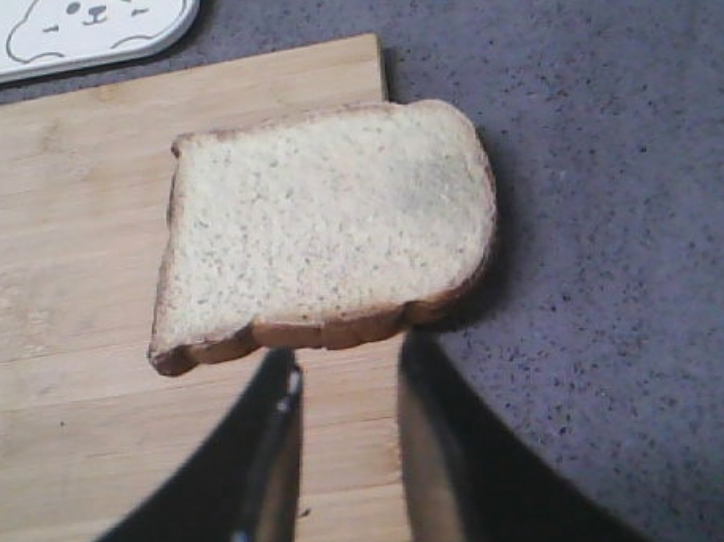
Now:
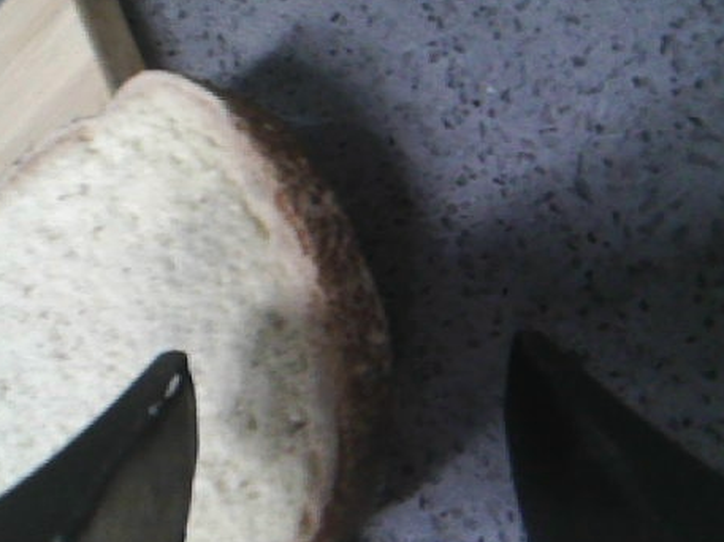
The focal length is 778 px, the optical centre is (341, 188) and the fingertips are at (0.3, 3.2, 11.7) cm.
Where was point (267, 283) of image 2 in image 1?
[467, 196]
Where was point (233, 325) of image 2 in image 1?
[443, 206]
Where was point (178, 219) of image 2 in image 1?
[430, 159]
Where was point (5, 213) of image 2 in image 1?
[325, 122]
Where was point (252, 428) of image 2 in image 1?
[437, 245]
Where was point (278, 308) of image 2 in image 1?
[469, 206]
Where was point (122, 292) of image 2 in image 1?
[386, 176]
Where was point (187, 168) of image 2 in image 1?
[442, 142]
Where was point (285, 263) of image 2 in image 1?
[480, 192]
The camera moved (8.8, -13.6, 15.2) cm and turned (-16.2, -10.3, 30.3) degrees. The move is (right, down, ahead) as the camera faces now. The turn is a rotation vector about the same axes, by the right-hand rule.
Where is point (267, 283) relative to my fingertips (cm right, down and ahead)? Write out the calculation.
Match in image 1: (467, 196)
Lens distortion: small
Corrected for the turn = (467, 196) rotated by (16.2, 10.3, -30.3) degrees = (545, -136)
Shift in y = -136 - 283 = -419 px
Pixels from centre = -136 - 188 = -324 px
Depth = (focal length × move down - pixels from centre × move ahead) / shift = (778 × (-13.6) - (-324) × 15.2) / (-419) = (-10580.8 - (-4924.8)) / (-419) = -5656 / (-419) = 13.5 cm
Right of the camera = (x - centre x) × depth / focal length = (267 - 341) × 13.5 / 778 = -1.3 cm
Down from the camera = (y - centre y) × depth / focal length = (283 - 188) × 13.5 / 778 = 1.6 cm
From the fingertips = (right, down, depth) - fingertips = (-1.3, 1.6, 13.5) - (0.3, 3.2, 11.7) = (-1.6, -1.6, 1.8) cm
Is that point where the fingertips would close? no
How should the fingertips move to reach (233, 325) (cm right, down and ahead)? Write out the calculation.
Match in image 1: (443, 206)
Lens distortion: small
Corrected for the turn = (443, 206) rotated by (16.2, 10.3, -30.3) degrees = (527, -111)
Shift in y = -111 - 325 = -436 px
Pixels from centre = -111 - 188 = -299 px
Depth = (focal length × move down - pixels from centre × move ahead) / shift = (778 × (-13.6) - (-299) × 15.2) / (-436) = (-10580.8 - (-4544.8)) / (-436) = -6036 / (-436) = 13.8 cm
Right of the camera = (x - centre x) × depth / focal length = (233 - 341) × 13.8 / 778 = -1.9 cm
Down from the camera = (y - centre y) × depth / focal length = (325 - 188) × 13.8 / 778 = 2.4 cm
From the fingertips = (right, down, depth) - fingertips = (-1.9, 2.4, 13.8) - (0.3, 3.2, 11.7) = (-2.2, -0.8, 2.1) cm
Is that point where the fingertips would close? no
